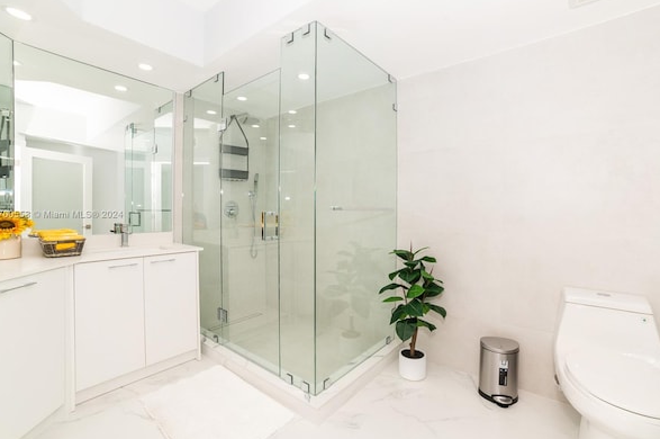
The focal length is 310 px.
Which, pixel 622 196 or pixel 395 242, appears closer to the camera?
pixel 622 196

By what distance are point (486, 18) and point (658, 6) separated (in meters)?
0.86

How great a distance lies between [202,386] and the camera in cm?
209

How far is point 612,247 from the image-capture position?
1.72 metres

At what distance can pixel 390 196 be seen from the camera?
2.55 meters

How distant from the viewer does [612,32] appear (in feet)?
5.55

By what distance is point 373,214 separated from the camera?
94.0 inches

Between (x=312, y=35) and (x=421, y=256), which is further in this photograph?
(x=421, y=256)

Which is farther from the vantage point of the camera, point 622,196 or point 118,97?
point 118,97

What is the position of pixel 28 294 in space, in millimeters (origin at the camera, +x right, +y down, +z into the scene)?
(-1431, 355, 1507)

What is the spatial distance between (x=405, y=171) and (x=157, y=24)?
2.06 m

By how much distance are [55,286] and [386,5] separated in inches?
91.8

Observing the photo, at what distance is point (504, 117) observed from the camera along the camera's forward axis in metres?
2.05

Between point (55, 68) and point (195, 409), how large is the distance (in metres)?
2.48

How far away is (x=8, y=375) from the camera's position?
140 centimetres

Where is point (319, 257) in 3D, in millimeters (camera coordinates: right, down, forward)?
(-59, 232, 1902)

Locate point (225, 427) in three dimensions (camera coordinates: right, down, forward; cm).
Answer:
(-57, 113, 170)

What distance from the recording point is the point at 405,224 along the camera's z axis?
2.56 m

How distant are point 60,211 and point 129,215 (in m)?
0.43

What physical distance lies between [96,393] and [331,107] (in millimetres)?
2303

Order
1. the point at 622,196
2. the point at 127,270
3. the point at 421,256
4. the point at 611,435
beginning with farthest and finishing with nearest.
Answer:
1. the point at 421,256
2. the point at 127,270
3. the point at 622,196
4. the point at 611,435

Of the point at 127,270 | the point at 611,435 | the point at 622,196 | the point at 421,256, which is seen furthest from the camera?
the point at 421,256

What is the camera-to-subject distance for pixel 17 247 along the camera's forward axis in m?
1.90
